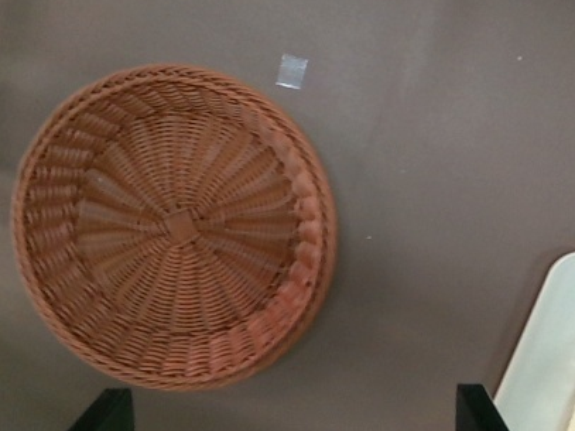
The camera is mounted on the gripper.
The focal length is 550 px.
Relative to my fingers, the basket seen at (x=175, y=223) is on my left.
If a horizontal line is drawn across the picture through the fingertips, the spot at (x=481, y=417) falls below it.
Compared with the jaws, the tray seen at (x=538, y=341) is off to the right.
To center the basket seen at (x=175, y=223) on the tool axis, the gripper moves 13.7 cm to the left and 3.8 cm down.
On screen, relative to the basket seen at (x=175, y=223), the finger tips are lower.
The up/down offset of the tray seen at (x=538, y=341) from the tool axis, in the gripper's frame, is 15.3 cm down.
